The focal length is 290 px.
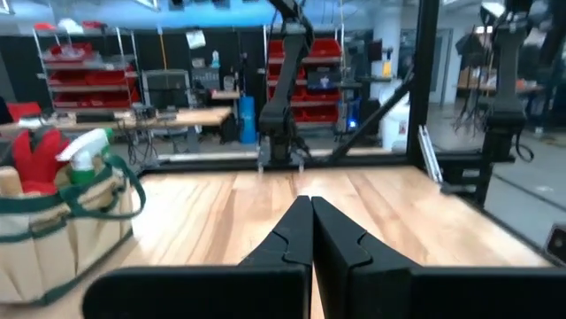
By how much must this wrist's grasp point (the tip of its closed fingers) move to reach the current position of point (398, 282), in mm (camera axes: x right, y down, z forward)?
(5, -3, -70)

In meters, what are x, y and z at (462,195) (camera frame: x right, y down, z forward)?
(0.373, 0.069, 0.596)

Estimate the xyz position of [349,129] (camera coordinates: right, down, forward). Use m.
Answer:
(1.027, -0.515, 4.565)

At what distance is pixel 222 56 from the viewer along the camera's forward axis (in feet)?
15.804

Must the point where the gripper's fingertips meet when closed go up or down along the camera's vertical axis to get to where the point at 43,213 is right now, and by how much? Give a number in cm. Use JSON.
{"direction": "down", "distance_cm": 3.5}

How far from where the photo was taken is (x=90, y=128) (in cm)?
197.8

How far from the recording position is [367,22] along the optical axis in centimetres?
457.2

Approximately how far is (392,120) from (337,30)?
6.628ft

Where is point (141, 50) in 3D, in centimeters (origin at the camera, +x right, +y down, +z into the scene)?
(-240.9, -185.5, 474.6)

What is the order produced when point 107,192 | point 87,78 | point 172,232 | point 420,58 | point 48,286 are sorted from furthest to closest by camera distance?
point 87,78
point 420,58
point 172,232
point 107,192
point 48,286

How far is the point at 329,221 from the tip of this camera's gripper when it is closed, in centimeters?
2.8

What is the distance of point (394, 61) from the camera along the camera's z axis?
4.016m

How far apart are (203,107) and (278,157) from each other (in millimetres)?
2151

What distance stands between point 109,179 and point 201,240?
6.39 inches

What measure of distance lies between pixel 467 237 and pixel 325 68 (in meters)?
4.525

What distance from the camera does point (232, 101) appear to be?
4701mm

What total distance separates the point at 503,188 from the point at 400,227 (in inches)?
117.05

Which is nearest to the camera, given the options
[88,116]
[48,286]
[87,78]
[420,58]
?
[48,286]

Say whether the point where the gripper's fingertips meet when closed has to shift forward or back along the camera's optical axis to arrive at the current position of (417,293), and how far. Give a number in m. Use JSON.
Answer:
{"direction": "back", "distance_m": 0.074}

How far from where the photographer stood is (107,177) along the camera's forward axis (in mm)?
379

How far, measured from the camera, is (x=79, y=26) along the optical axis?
442.3 cm

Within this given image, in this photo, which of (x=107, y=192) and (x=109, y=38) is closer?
(x=107, y=192)

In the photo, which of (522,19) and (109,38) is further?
(109,38)

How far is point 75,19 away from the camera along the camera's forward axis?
453.2 centimetres

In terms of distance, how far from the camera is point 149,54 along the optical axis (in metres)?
4.772

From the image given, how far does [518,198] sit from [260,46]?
3.946m

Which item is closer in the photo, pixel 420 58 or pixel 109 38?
pixel 420 58
